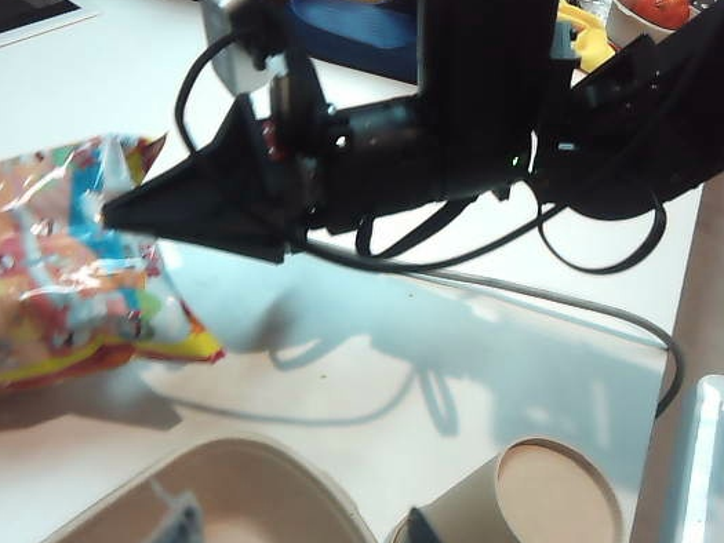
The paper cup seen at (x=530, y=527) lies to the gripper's right.
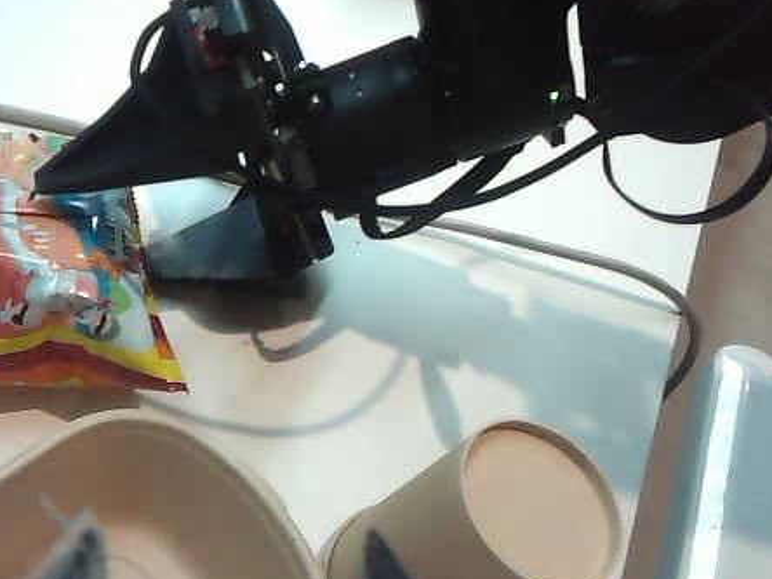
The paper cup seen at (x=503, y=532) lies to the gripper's right.
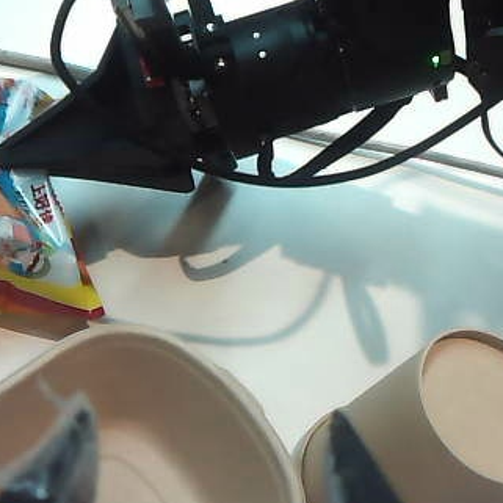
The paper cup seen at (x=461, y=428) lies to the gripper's right.
